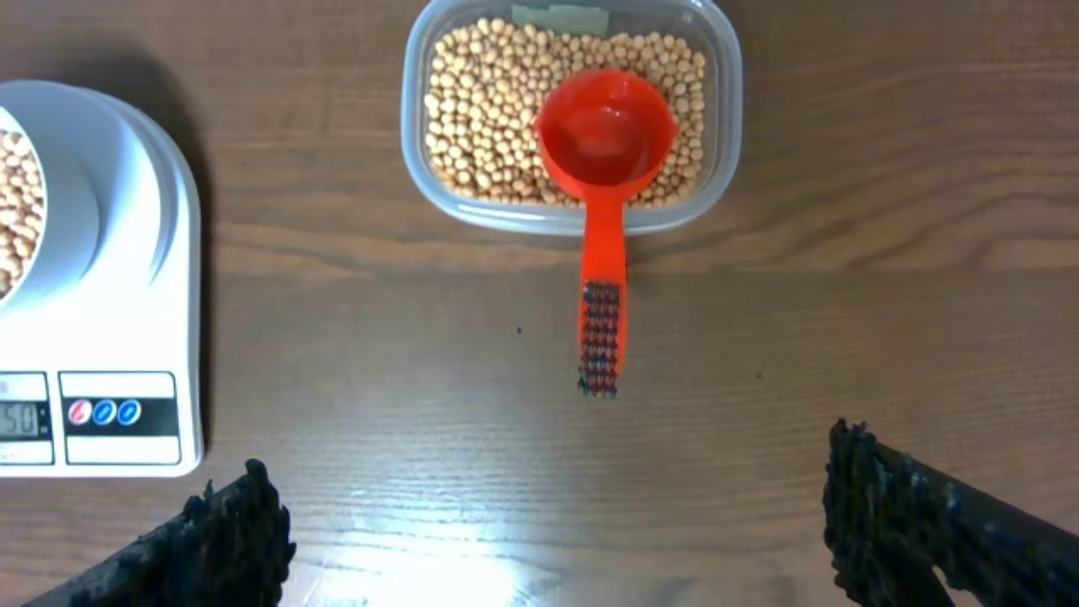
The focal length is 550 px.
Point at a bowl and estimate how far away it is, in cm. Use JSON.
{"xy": [64, 250], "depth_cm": 26.1}
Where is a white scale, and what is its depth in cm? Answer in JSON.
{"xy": [98, 348], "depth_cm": 30.6}
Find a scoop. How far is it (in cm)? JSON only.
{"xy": [604, 123], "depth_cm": 27.3}
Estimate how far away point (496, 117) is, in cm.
27.0
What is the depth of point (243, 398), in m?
0.327
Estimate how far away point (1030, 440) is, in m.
0.321
